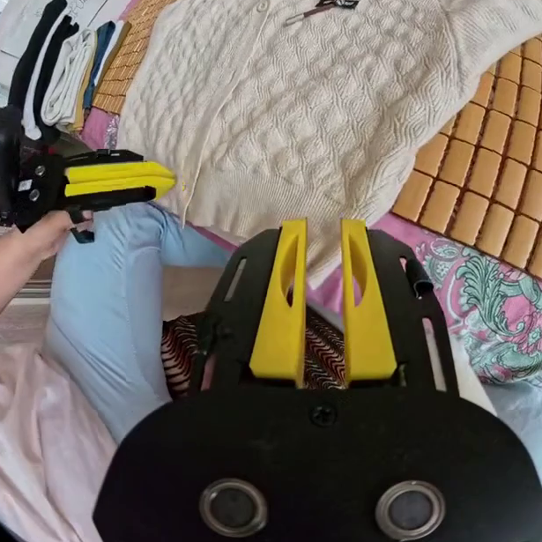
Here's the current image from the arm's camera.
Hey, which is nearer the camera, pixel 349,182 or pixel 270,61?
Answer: Pixel 349,182
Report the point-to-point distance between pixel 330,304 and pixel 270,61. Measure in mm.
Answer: ~280 millimeters
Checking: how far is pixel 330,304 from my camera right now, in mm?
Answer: ~220 millimeters
